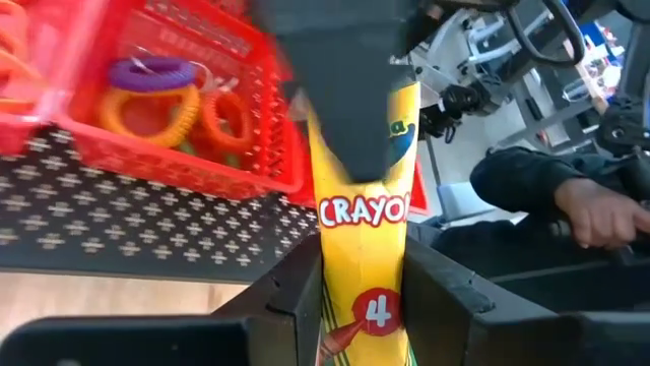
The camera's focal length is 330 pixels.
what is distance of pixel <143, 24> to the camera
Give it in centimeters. 21.9 cm
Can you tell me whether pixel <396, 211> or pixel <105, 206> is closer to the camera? Pixel <396, 211>
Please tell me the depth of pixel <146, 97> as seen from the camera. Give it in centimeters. 19.5 cm
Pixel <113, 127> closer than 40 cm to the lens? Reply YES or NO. YES
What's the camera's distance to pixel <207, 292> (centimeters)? 19.5 cm
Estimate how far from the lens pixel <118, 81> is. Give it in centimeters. 17.6 cm
